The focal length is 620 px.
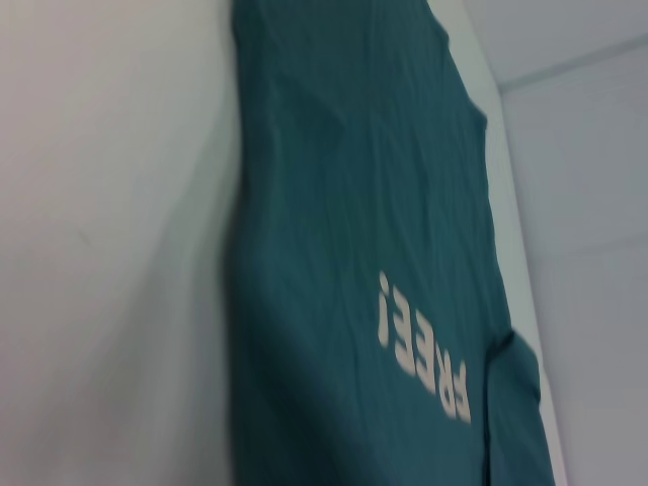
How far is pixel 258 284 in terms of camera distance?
242 millimetres

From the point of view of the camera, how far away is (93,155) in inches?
7.49

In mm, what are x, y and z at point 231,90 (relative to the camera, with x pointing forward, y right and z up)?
(276, -38, 70)

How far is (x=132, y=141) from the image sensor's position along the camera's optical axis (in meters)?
0.208

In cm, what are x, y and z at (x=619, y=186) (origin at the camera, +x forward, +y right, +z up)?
(98.3, 47.6, 9.6)

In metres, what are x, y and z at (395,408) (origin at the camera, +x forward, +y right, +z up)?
(0.350, 0.044, -0.091)

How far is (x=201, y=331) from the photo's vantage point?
0.710 ft

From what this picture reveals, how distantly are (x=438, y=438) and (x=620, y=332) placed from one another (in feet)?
1.968

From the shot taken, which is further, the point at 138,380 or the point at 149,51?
the point at 149,51

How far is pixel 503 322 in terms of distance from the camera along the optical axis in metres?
0.655

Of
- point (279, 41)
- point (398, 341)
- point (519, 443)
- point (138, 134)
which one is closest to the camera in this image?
point (138, 134)

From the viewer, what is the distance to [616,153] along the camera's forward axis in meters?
1.007

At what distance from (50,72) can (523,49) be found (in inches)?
41.05

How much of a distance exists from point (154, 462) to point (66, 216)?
7.6 cm

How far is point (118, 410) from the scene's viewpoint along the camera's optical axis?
0.575 feet

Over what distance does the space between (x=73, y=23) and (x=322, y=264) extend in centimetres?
15.5

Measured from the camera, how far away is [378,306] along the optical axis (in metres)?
0.364

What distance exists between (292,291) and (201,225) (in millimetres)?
55

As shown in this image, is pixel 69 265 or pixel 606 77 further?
pixel 606 77

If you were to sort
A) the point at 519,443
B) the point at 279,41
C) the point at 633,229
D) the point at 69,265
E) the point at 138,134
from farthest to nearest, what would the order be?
the point at 633,229 > the point at 519,443 > the point at 279,41 > the point at 138,134 > the point at 69,265

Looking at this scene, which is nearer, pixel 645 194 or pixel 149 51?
pixel 149 51

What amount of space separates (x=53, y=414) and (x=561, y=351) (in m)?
0.878

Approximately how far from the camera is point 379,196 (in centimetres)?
41.1
